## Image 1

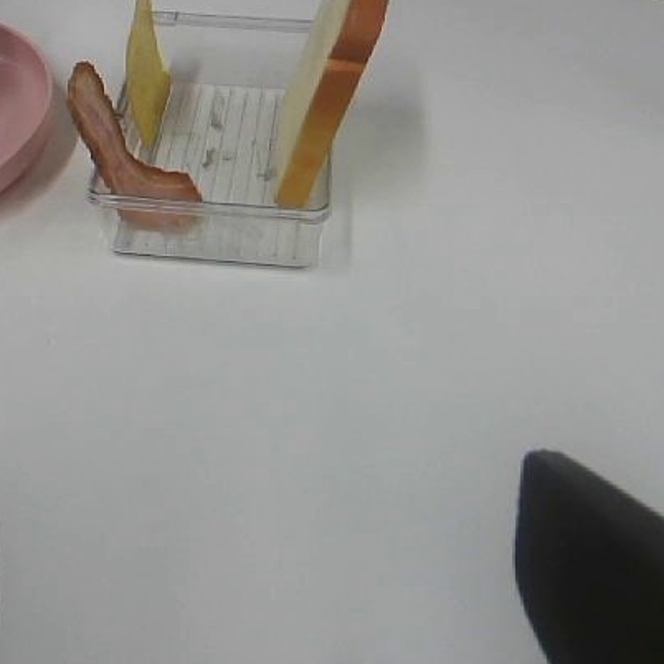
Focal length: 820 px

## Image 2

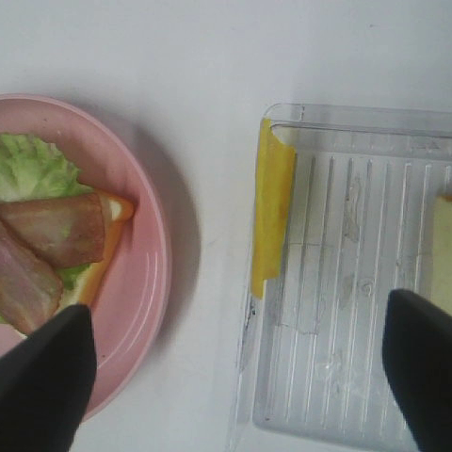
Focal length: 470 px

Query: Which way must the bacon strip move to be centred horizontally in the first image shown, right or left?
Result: right
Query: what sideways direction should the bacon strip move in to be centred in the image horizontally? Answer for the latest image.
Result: right
